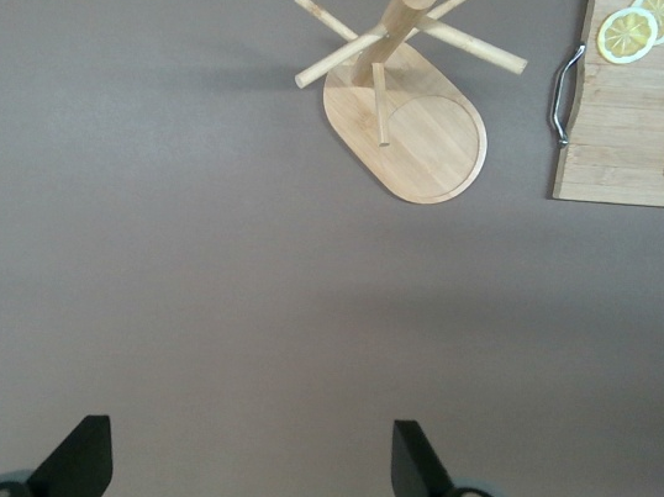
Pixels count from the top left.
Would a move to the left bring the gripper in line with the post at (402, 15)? No
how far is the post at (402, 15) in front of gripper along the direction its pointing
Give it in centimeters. Roughly 15.9 cm
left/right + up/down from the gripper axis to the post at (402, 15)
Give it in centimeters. Right by 8.7 cm, then up by 20.9 cm
